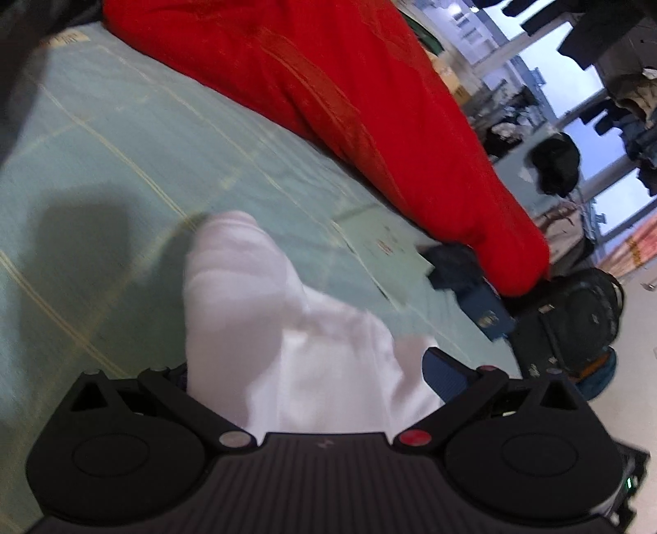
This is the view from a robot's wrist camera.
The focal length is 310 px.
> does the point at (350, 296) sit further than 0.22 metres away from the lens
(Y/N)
Y.
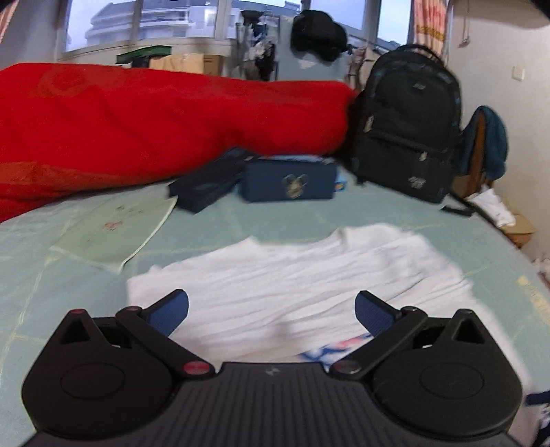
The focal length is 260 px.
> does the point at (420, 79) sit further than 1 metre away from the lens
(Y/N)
N.
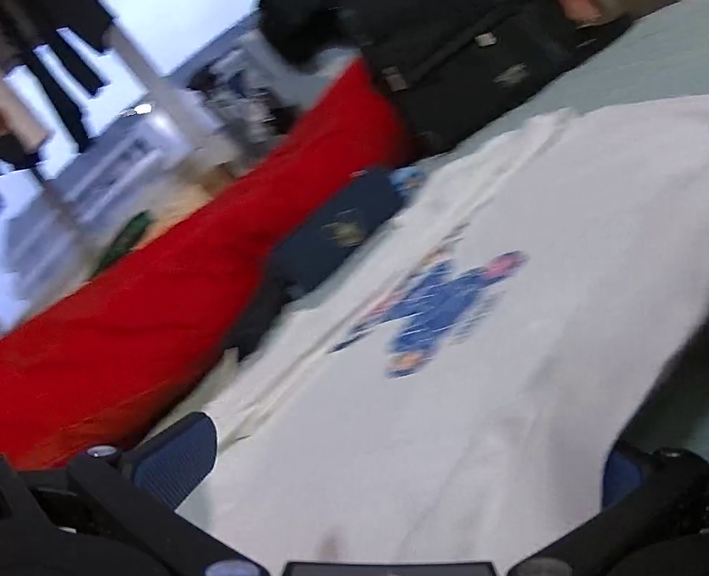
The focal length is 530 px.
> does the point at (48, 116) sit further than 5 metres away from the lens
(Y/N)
N.
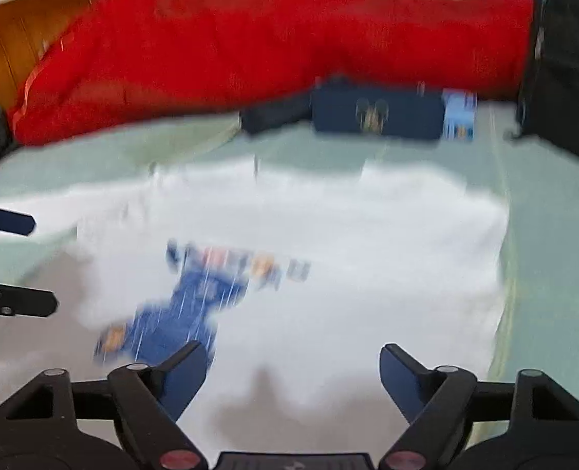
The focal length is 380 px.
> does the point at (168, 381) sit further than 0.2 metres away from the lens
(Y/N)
N.
